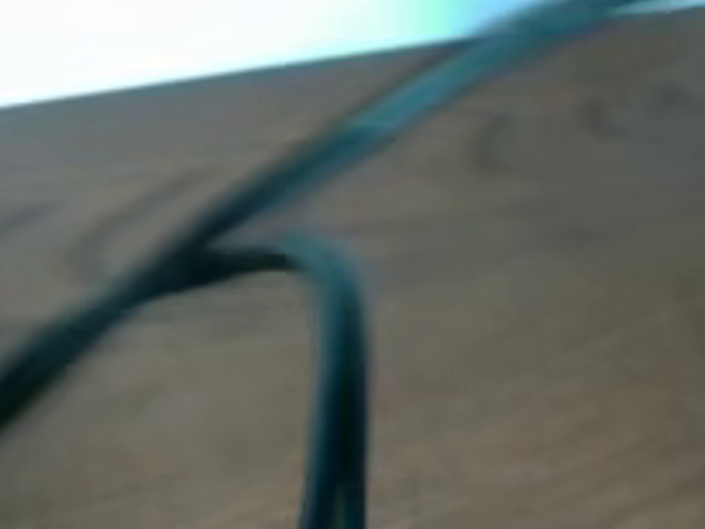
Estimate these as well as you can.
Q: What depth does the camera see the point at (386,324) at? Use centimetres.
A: 55.5 cm.
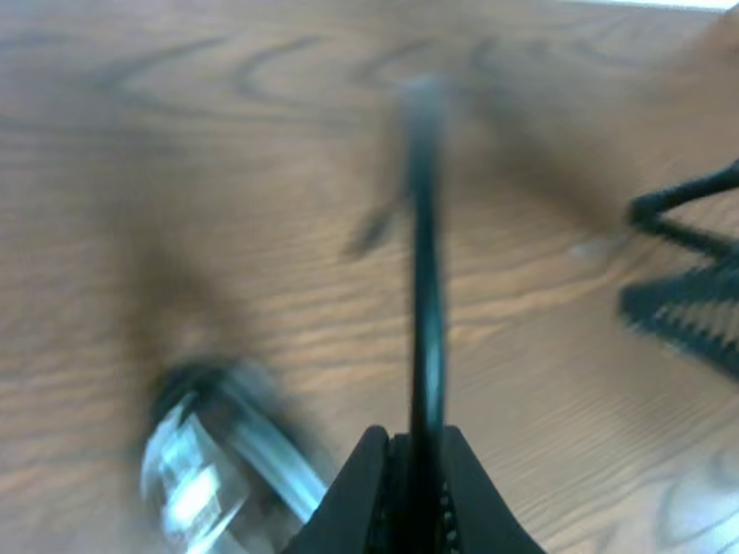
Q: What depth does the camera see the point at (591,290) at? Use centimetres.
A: 45.8 cm.
